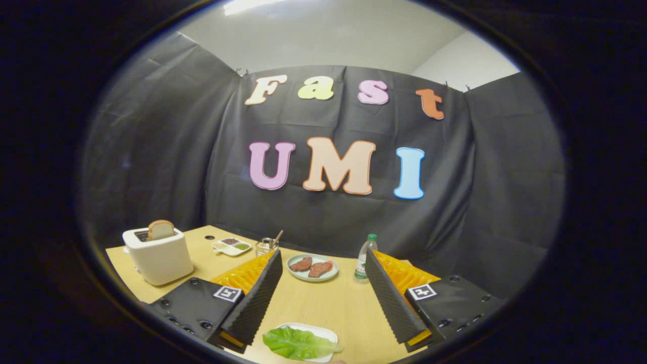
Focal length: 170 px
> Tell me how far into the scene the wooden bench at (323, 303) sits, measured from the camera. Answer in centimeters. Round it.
The wooden bench at (323, 303) sits 38 cm from the camera.
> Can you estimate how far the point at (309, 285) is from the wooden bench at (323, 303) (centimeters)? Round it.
Taking depth into account, the wooden bench at (323, 303) and the point at (309, 285) are 11 cm apart.
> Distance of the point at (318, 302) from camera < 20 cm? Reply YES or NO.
NO
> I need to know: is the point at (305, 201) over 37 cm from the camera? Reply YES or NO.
YES
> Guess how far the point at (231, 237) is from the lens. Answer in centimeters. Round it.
Along the camera's viewing axis, the point at (231, 237) is 72 cm out.
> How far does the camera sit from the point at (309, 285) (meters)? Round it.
Seen from the camera, the point at (309, 285) lies at a depth of 0.48 m.
